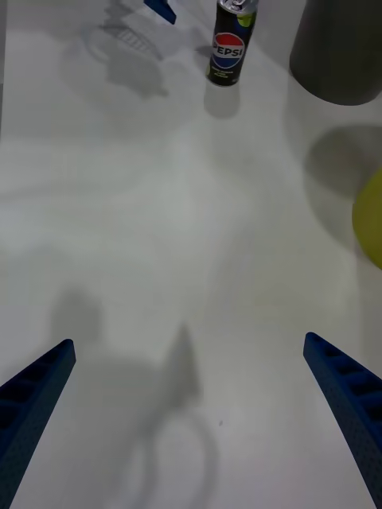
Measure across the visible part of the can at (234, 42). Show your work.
True size ≈ 4.7 cm
Edges: (213, 39), (247, 44)
Size in pixels = √((247 − 213)² + (44 − 39)²) = 34 px
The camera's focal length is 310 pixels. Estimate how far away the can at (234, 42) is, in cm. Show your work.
Distance from the camera = focal length × true size ÷ size in pixels = 310 × 4.7 ÷ 34 = 42.9 cm
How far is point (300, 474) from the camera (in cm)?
28.7
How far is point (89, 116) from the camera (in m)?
0.408
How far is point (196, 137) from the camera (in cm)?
41.9
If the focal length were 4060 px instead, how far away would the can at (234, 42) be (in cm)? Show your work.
Distance from the camera = focal length × true size ÷ size in pixels = 4060 × 4.7 ÷ 34 = 561.2 cm
